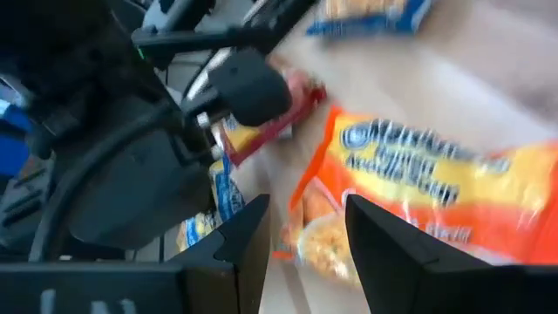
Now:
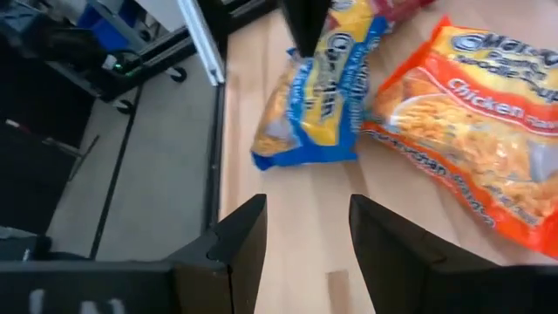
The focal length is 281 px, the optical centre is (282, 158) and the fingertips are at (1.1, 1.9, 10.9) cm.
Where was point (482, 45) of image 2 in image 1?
[369, 138]
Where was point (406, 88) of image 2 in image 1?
[306, 209]
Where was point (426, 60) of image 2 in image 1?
[322, 167]
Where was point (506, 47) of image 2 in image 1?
[390, 137]
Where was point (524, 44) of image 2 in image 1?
[407, 129]
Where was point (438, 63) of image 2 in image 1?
[331, 169]
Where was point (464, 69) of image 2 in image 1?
[354, 174]
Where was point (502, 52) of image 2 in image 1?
[387, 145]
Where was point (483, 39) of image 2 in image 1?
[369, 129]
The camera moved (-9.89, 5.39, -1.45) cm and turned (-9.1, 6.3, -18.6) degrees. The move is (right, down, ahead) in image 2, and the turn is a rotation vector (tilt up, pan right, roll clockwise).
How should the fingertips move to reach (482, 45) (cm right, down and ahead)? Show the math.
In image 1: (369, 138)
Lens distortion: small
With the camera's turn undone = (369, 138) rotated by (9.1, -6.3, 18.6) degrees = (347, 118)
Parallax in x = 347 - 482 = -135 px
Pixels from centre = 347 - 282 = 65 px
Depth = (focal length · move right - pixels from centre · move ahead) / parallax = (281 · (-9.89) - 65 · (-1.45)) / (-135) = (-2779.09 - (-94.25)) / (-135) = -2684.84 / (-135) = 19.9 cm
Right of the camera ≈ 14.4 cm
Down from the camera ≈ -8.1 cm
Offset = (right, down, depth) - fingertips = (14.4, -8.1, 19.9) - (1.1, 1.9, 10.9) = (13.3, -10.0, 9.0) cm
If I closed now, would that point be between the fingertips? no
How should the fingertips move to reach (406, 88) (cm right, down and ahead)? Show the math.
In image 1: (306, 209)
Lens distortion: small
With the camera's turn undone = (306, 209) rotated by (9.1, -6.3, 18.6) degrees = (265, 164)
Parallax in x = 265 - 406 = -141 px
Pixels from centre = 265 - 282 = -17 px
Depth = (focal length · move right - pixels from centre · move ahead) / parallax = (281 · (-9.89) - (-17) · (-1.45)) / (-141) = (-2779.09 - 24.65) / (-141) = -2803.74 / (-141) = 19.9 cm
Right of the camera = (x - centre x) · depth / focal length = (406 - 282) · 19.9 / 281 = 8.8 cm
Down from the camera = (y - centre y) · depth / focal length = (88 - 158) · 19.9 / 281 = -5.0 cm
Offset = (right, down, depth) - fingertips = (8.8, -5.0, 19.9) - (1.1, 1.9, 10.9) = (7.7, -6.9, 9.0) cm
If I closed now, would that point be between the fingertips? no
